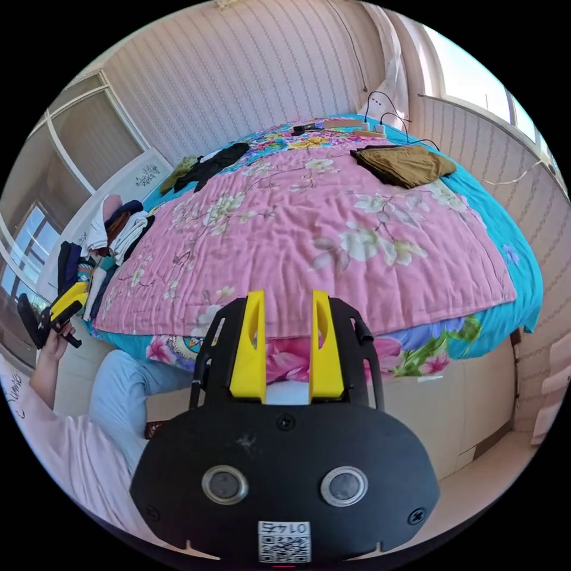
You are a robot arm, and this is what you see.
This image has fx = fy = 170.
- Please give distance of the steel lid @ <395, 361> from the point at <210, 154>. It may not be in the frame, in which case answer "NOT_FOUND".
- NOT_FOUND
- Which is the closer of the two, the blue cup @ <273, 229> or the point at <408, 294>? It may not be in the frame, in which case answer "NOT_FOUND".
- NOT_FOUND
- Which lies at a shorter distance from the camera: the brown garment @ <404, 163> or the point at <378, 296>? It may not be in the frame, in which case answer "NOT_FOUND".
- The point at <378, 296>.
- What's the depth to the point at <349, 297>?
- 23.7 cm.
